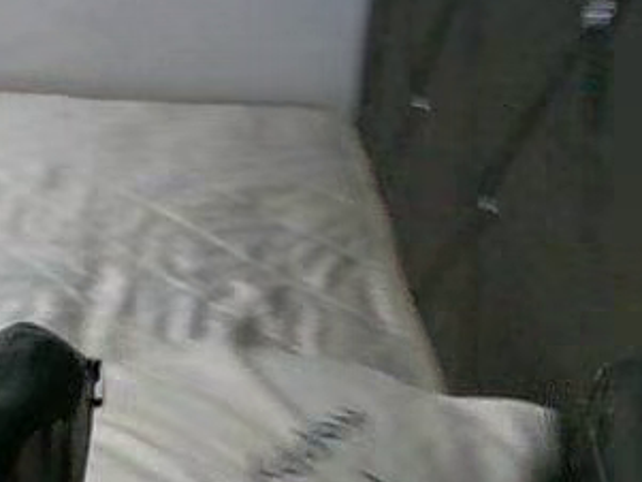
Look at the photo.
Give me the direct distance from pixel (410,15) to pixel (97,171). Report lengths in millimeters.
426 mm
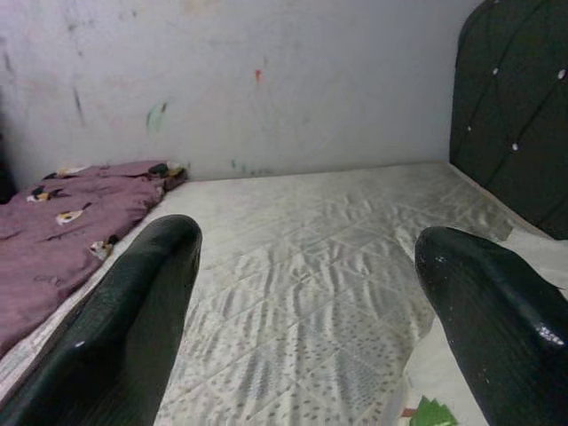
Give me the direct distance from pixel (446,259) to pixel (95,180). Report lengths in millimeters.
1536 mm
